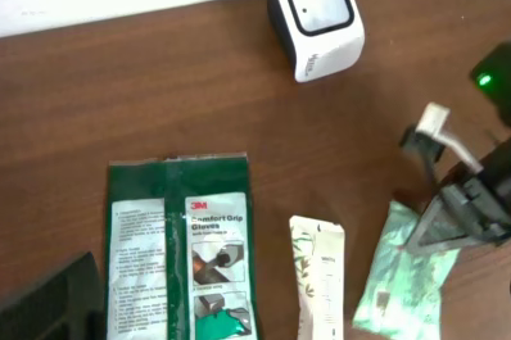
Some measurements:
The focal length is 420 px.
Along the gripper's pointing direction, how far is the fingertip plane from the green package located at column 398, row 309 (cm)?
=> 22.9 cm.
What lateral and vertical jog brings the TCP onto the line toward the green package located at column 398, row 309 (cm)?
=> Right: 9.2 cm, then down: 28.5 cm.
